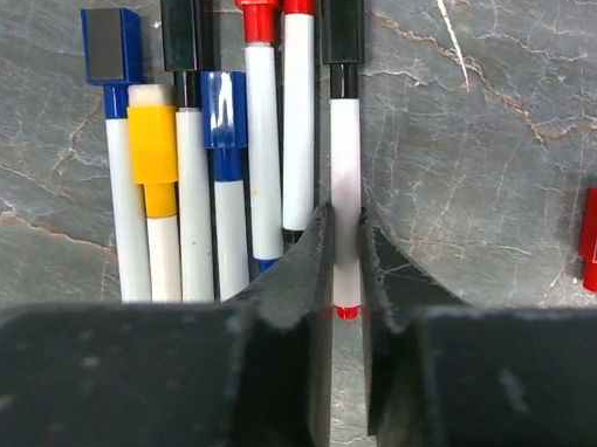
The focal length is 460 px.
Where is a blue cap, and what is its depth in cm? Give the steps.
Pixel: (112, 46)
Edges: (109, 9), (116, 117)
Span in the image = sqrt((116 - 109)**2 + (117 - 9)**2) = 108 px
Real span ~ 3.2 cm
Depth = focal length * real span / span in the image = 460 * 3.2 / 108 = 13.6 cm
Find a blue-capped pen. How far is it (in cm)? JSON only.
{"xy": [221, 88], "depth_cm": 13.6}
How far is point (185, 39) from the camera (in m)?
0.14
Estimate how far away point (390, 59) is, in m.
0.15
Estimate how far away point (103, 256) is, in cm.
15.4
